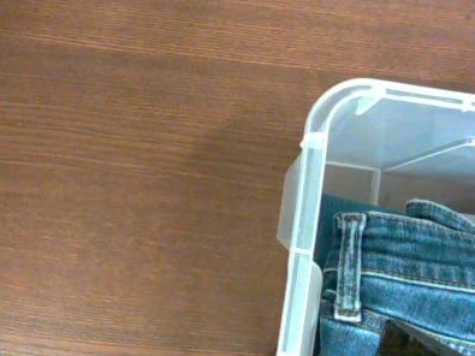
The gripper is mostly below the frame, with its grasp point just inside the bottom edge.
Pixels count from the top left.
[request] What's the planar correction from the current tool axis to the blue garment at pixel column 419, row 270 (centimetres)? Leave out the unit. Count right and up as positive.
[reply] (12.8, -5.5)
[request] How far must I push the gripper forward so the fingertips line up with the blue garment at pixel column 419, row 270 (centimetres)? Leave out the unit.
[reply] 10.8
